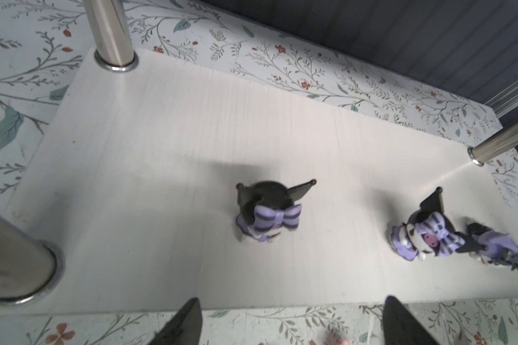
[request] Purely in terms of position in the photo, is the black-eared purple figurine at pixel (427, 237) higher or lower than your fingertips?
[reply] Higher
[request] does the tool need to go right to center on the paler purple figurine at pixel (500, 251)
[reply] Yes
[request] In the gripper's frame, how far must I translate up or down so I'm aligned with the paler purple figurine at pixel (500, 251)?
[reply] Down 8.8 centimeters
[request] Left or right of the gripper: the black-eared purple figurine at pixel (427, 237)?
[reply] Right
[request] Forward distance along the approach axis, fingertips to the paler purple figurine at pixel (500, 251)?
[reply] 11.8 centimeters
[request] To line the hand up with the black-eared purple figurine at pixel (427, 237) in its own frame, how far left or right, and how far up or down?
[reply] Right 10.9 centimeters, then down 4.5 centimeters
